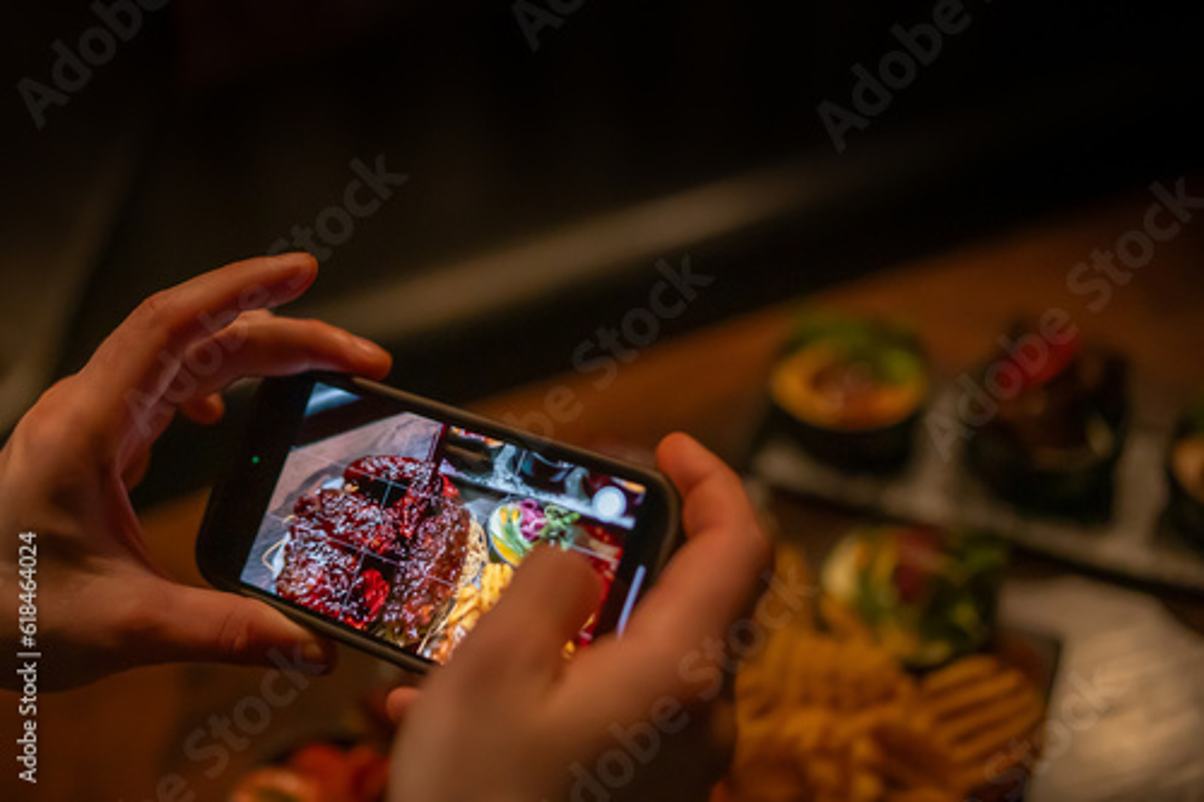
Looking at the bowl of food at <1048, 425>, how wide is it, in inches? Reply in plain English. The physical width of the bowl of food at <1048, 425> comes out to 3 in.
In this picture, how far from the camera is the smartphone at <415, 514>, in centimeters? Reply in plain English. The range from the camera to the smartphone at <415, 514> is 46 cm.
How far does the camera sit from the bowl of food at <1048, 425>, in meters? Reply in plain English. The range from the camera to the bowl of food at <1048, 425> is 0.56 m.
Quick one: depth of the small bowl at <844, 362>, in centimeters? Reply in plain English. The z-distance from the camera to the small bowl at <844, 362> is 61 cm.
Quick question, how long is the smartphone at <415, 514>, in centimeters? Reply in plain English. The estimated length of the smartphone at <415, 514> is 17 cm.
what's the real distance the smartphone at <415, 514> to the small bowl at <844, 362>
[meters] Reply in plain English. distance from the smartphone at <415, 514> to the small bowl at <844, 362> is roughly 0.24 m
